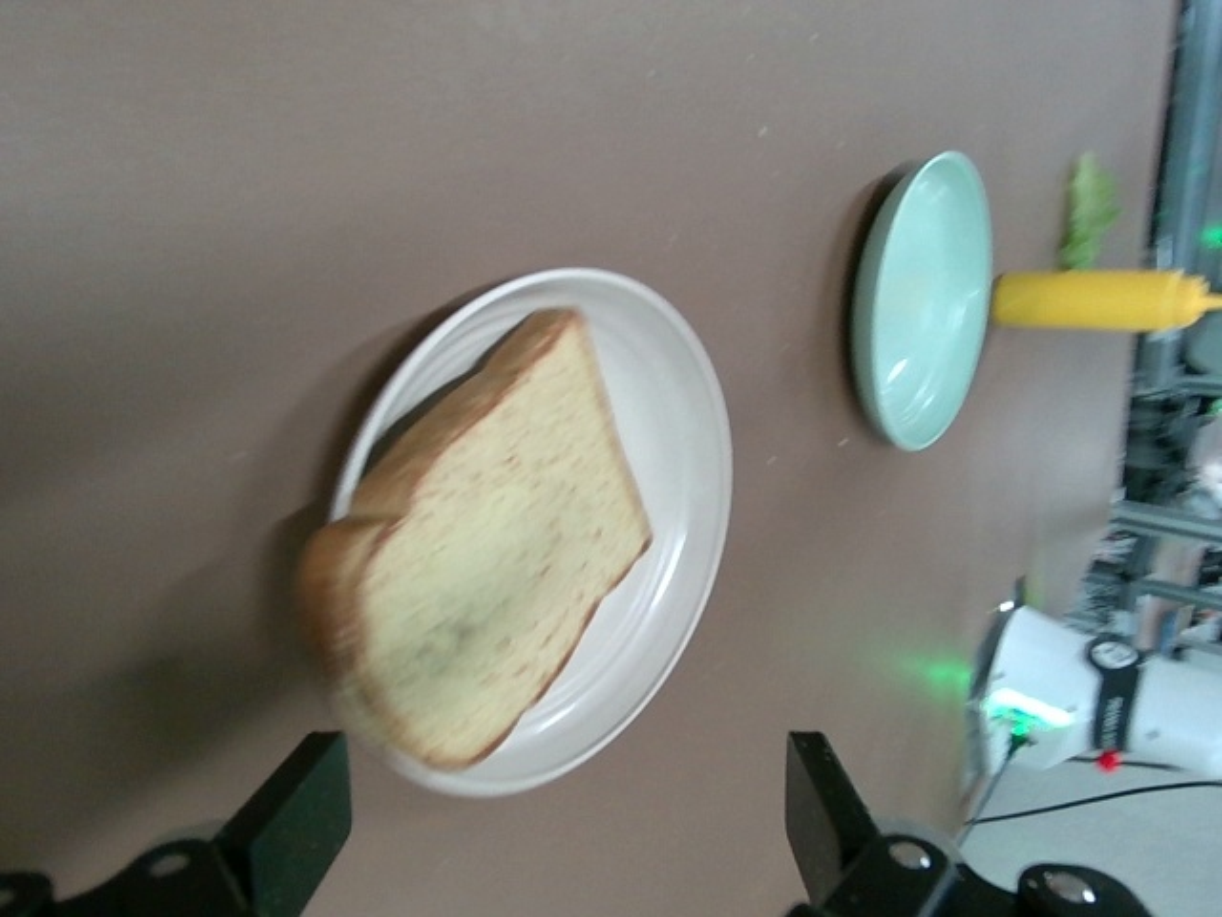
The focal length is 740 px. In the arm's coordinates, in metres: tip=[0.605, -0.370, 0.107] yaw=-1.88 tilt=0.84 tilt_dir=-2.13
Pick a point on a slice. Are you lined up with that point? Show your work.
Slice: pixel (485, 547)
Going straight down, the gripper lands at: (392, 638)
Offset right in the image ≈ 0.041 m
Offset up in the image ≈ 0.014 m
Image right, in the arm's axes = (cos(yaw), sin(yaw)) = (cos(-1.88), sin(-1.88)) = (-0.304, -0.953)
Image up, in the arm's axes = (-sin(yaw), cos(yaw)) = (0.953, -0.304)
Move = offset right * image right + offset up * image up = 0.041 * (-0.304, -0.953) + 0.014 * (0.953, -0.304) = (0.001, -0.043) m
Target = tip + move = (0.605, -0.370) + (0.001, -0.043) = (0.606, -0.413) m
Length of the move = sqrt(0.001^2 + (-0.043)^2) = 0.043 m
Lined up (within 0.02 m)? 0.043 >= 0.02, so no
